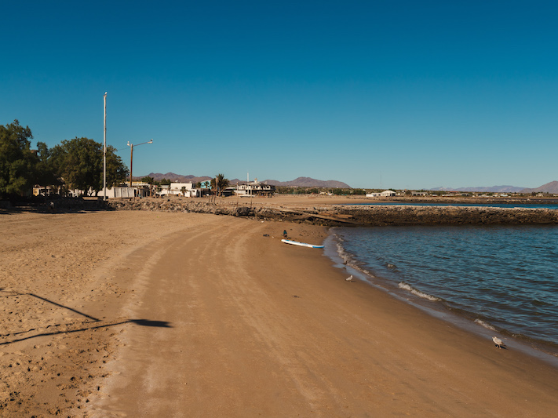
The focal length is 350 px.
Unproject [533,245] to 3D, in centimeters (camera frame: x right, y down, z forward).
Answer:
(2245, 320, 3047)

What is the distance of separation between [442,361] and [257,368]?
12.4 feet

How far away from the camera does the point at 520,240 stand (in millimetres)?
33907

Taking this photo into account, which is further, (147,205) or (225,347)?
(147,205)

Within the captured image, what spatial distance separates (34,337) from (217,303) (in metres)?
4.24

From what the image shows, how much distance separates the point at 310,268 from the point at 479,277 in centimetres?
799

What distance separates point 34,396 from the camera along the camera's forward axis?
194 inches

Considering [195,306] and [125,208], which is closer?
[195,306]

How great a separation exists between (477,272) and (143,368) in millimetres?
16971

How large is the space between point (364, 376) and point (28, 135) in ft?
145

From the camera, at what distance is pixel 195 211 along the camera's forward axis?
141 feet

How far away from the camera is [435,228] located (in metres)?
43.9

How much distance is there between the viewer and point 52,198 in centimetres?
4930

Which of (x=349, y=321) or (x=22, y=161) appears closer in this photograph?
(x=349, y=321)

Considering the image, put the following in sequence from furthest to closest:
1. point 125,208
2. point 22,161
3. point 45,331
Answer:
point 125,208 → point 22,161 → point 45,331

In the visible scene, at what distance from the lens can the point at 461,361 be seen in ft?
23.3

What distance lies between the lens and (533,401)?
18.5 feet

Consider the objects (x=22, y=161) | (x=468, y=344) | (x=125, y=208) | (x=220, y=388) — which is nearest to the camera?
(x=220, y=388)

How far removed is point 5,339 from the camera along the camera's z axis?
253 inches

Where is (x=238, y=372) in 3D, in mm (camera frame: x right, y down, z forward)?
(-684, 2756, 5995)

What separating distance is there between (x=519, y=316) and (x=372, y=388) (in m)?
7.87

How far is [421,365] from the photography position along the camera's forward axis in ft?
22.1

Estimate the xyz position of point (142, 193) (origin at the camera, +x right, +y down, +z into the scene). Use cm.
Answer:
(-3007, -343, 7923)
